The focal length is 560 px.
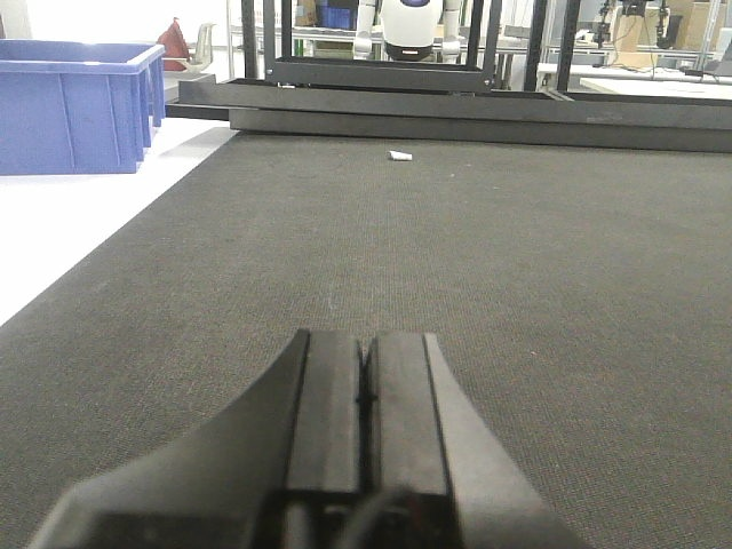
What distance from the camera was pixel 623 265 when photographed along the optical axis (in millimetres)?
518

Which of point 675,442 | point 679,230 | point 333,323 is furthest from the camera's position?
point 679,230

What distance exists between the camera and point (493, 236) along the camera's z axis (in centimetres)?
57.6

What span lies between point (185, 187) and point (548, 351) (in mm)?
502

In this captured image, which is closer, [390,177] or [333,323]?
[333,323]

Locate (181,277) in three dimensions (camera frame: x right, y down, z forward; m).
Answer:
(-0.141, 0.024, 0.468)

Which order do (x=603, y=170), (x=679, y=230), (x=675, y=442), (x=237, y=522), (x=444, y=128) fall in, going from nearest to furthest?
(x=237, y=522)
(x=675, y=442)
(x=679, y=230)
(x=603, y=170)
(x=444, y=128)

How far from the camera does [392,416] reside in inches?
3.44

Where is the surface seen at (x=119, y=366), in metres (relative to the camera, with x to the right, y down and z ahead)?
(-0.142, 0.073, 0.348)

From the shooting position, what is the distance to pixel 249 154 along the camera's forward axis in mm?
864

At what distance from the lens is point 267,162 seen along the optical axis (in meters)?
0.823

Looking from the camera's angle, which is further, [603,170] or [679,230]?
[603,170]

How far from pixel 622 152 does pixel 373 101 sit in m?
0.421

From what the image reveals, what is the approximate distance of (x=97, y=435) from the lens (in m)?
0.291

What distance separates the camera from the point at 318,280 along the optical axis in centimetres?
46.8

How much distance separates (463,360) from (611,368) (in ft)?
0.307

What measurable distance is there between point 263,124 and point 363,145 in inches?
7.34

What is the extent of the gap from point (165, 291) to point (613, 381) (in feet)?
1.063

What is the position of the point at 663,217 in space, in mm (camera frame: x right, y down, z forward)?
(357, -34, 653)

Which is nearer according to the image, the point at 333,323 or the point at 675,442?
the point at 675,442

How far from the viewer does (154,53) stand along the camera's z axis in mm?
1007

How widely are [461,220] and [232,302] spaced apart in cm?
29.2

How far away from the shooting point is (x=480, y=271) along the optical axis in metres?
0.495
